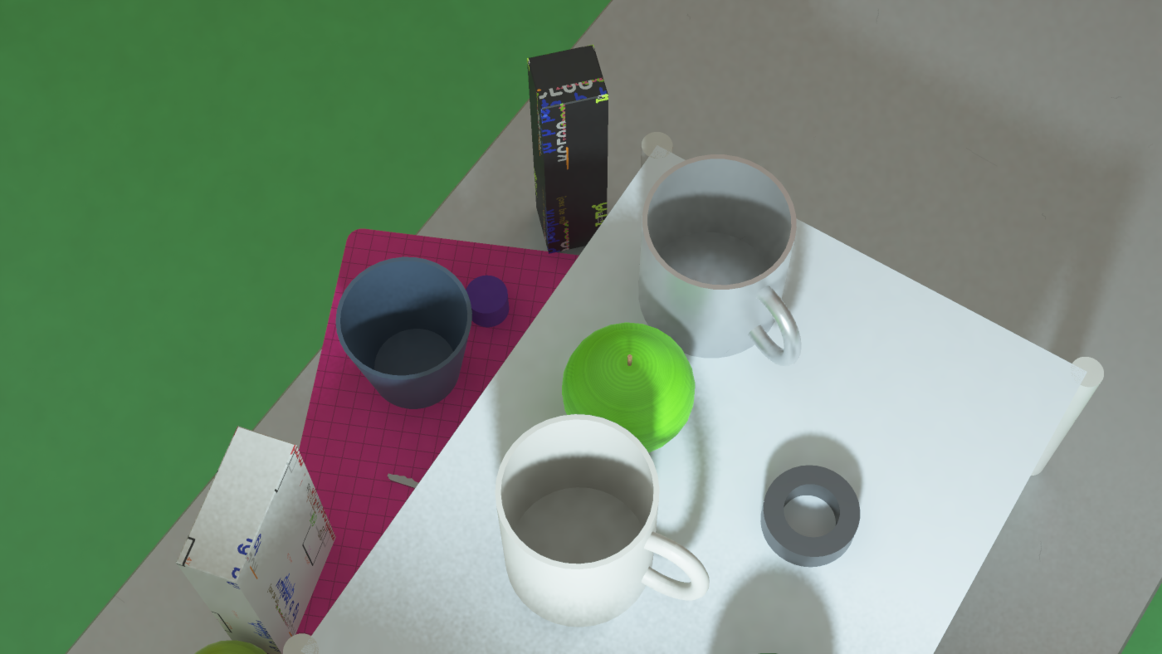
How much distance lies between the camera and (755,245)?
42.06 inches

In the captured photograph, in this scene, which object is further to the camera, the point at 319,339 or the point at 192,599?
the point at 319,339

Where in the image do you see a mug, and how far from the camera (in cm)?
(719, 245), 107.4 cm

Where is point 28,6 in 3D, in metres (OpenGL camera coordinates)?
(-0.723, 0.420, -2.259)

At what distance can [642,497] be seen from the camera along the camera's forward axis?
0.955 m

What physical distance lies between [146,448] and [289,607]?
3.127ft

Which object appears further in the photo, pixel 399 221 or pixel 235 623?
pixel 399 221

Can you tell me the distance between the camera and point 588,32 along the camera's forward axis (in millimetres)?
1331

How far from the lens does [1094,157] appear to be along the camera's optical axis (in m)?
1.280

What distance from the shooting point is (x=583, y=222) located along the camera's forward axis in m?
1.217

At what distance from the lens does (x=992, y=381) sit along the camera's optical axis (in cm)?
103.8

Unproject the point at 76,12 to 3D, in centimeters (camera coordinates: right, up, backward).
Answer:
(-65.9, 41.0, -225.4)

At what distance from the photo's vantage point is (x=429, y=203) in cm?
212.8

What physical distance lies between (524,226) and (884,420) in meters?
0.345

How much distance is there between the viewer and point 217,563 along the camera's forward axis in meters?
0.973

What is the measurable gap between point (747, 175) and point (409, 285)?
281 mm

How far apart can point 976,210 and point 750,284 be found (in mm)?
362

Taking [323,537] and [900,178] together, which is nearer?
[323,537]
